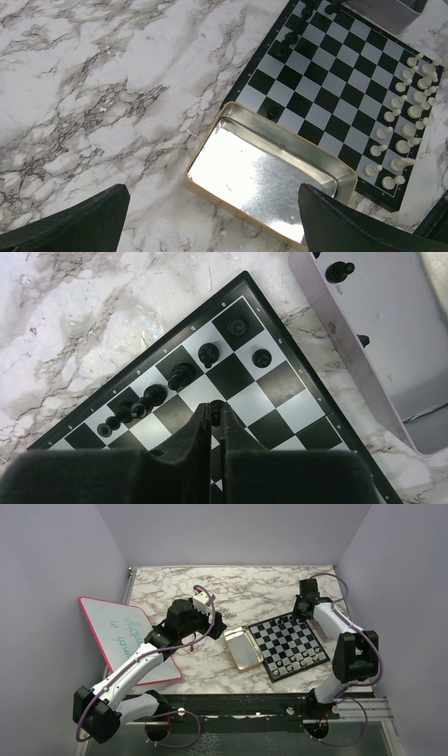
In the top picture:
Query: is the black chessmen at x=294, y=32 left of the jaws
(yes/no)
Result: No
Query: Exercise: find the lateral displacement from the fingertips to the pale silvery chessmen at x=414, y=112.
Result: Maybe 299 mm to the right.
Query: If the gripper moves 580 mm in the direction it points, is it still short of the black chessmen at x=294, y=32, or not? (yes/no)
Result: No
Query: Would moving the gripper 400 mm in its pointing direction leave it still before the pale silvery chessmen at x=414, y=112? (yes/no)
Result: No
